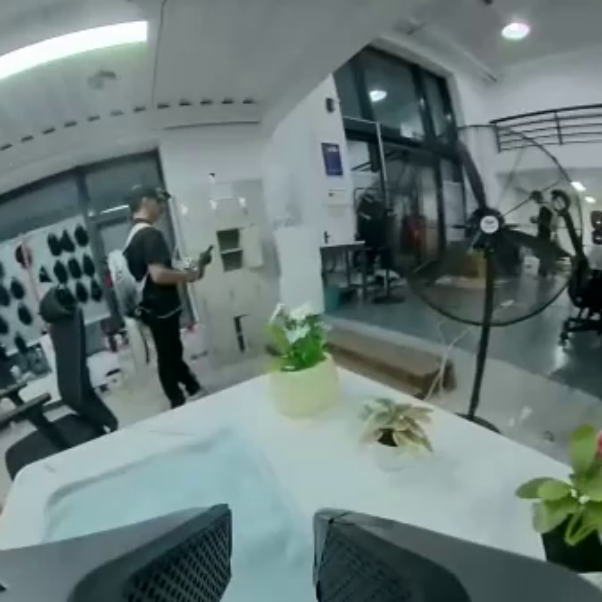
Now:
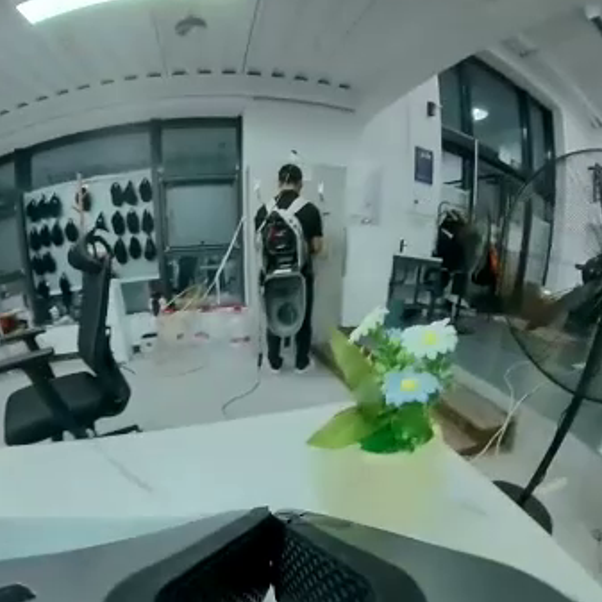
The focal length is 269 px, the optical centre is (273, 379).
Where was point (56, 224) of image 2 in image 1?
[0, 284]
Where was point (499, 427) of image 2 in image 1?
[437, 371]
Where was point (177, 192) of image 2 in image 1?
[111, 231]
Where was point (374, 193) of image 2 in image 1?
[290, 197]
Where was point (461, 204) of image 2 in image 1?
[374, 186]
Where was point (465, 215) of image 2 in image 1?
[378, 195]
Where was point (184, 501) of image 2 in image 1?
[204, 428]
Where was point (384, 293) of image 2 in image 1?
[319, 284]
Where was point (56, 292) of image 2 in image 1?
[12, 351]
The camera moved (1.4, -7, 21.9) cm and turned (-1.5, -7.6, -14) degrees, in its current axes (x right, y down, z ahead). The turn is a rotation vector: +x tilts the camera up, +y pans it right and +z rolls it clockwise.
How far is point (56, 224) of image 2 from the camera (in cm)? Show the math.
Same point in image 1: (0, 284)
Lens distortion: too large to triangulate
Estimated depth ~ 235.5 cm
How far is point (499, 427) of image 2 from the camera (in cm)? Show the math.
Same point in image 1: (437, 371)
Lens distortion: too large to triangulate
Estimated depth ~ 123.9 cm
